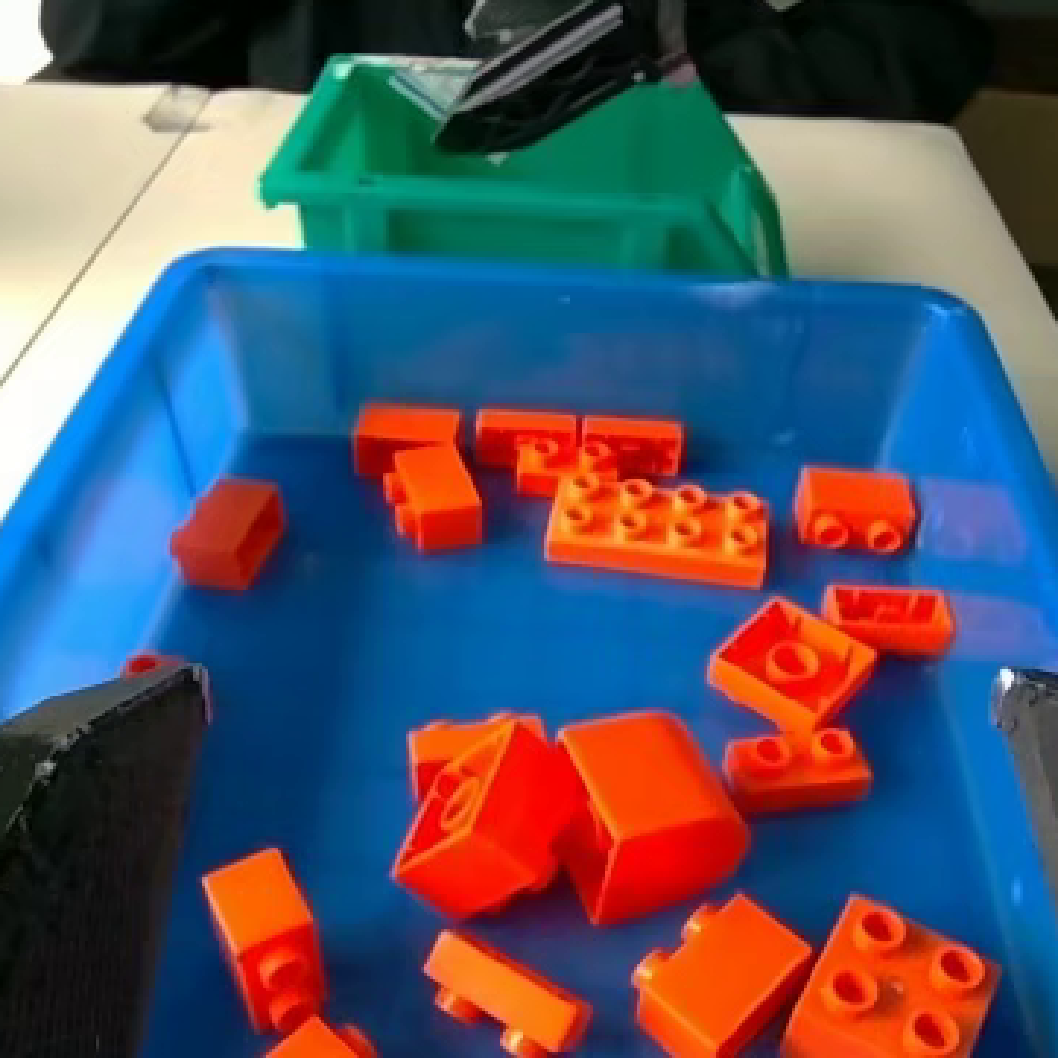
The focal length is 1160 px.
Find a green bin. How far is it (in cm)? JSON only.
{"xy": [638, 162], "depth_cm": 42.3}
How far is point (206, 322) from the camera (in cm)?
33.2
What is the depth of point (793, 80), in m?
0.76
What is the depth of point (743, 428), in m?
0.35
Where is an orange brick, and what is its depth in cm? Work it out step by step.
Position in the image: (887, 1021)
Endpoints: (813, 976), (967, 1053)
Apparent size = sqrt((967 - 813)^2 + (1053 - 976)^2) = 172 px
True size ≈ 2.8 cm
Distance = focal length * true size / apparent size = 1160 * 2.8 / 172 = 18.9 cm
